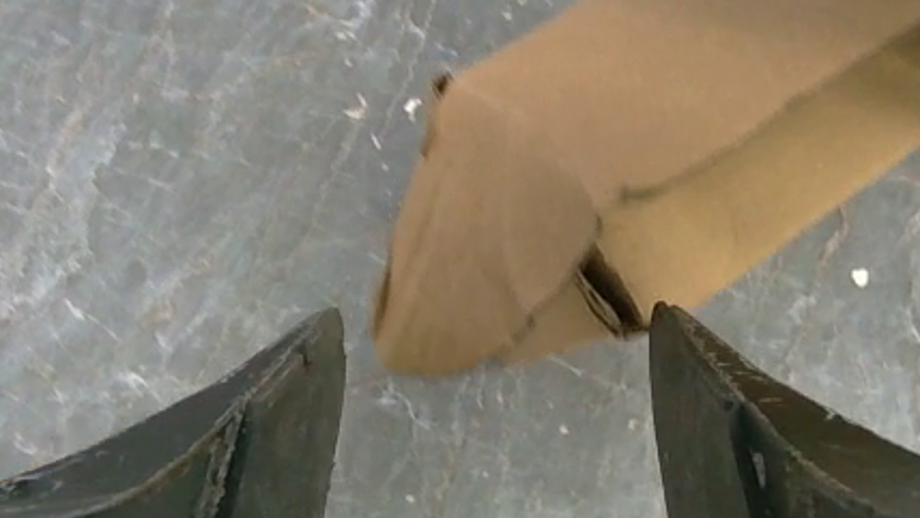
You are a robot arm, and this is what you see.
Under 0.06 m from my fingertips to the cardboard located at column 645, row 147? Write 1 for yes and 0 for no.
1
